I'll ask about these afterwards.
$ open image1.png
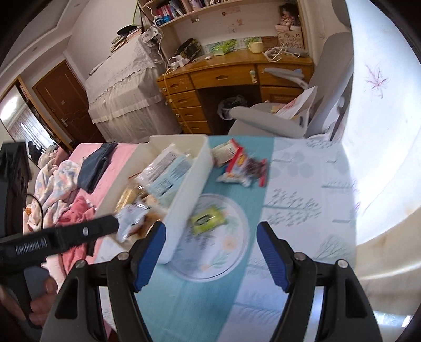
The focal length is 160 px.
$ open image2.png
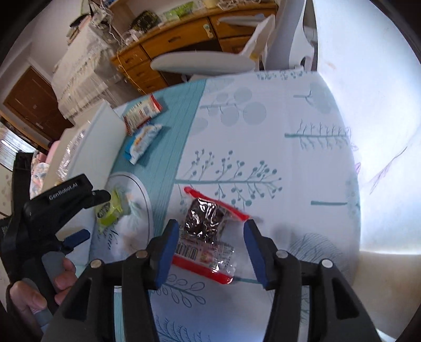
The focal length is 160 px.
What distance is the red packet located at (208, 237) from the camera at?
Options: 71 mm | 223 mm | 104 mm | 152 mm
152 mm
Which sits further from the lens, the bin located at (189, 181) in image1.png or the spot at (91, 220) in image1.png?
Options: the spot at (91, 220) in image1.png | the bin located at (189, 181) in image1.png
the bin located at (189, 181) in image1.png
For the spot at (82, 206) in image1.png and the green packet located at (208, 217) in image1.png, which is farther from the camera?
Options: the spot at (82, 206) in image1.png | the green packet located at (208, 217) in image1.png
the spot at (82, 206) in image1.png
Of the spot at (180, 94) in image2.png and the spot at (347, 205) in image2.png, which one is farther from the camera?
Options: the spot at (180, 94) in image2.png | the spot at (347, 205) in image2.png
the spot at (180, 94) in image2.png
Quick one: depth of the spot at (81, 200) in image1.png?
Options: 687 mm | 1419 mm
687 mm
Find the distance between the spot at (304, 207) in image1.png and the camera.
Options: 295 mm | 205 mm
295 mm
